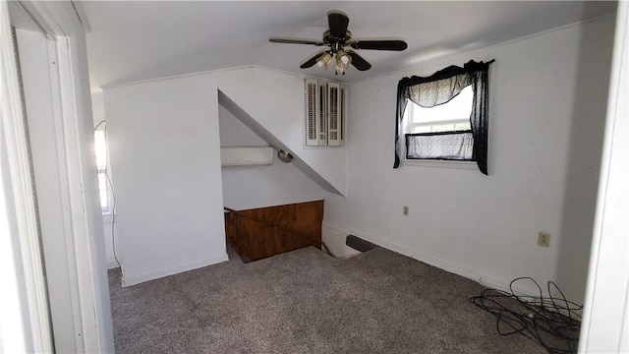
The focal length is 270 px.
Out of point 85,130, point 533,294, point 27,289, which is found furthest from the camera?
point 533,294

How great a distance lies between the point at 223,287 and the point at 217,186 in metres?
1.07

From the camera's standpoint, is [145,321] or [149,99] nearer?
[145,321]

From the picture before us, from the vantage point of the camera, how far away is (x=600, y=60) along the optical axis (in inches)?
70.7

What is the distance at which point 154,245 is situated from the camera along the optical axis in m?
2.71

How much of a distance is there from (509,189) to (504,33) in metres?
1.26

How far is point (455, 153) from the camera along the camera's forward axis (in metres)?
2.65

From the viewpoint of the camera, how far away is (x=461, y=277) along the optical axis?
2.61 meters

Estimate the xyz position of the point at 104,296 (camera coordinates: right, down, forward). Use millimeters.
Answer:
(-1053, 599, 1337)

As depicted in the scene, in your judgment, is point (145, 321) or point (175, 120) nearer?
point (145, 321)

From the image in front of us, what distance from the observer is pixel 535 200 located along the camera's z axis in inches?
85.5

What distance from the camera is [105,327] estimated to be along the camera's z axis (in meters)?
1.29

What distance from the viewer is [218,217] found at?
3.01 meters

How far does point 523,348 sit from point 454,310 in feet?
1.52

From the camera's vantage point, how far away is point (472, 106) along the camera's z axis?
2.49 meters

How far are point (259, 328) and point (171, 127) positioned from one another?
2059mm

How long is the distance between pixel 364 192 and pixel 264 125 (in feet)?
5.30

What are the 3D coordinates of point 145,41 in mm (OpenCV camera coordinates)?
(-1050, -842, 1659)

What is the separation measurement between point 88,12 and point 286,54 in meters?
1.62

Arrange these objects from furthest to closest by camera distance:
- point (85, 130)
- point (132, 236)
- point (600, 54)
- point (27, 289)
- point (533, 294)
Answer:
point (132, 236)
point (533, 294)
point (600, 54)
point (85, 130)
point (27, 289)

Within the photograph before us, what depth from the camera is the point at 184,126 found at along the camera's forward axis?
2748 millimetres

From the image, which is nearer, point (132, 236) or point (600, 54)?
point (600, 54)

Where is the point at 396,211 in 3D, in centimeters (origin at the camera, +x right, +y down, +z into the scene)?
(101, 43, 329)
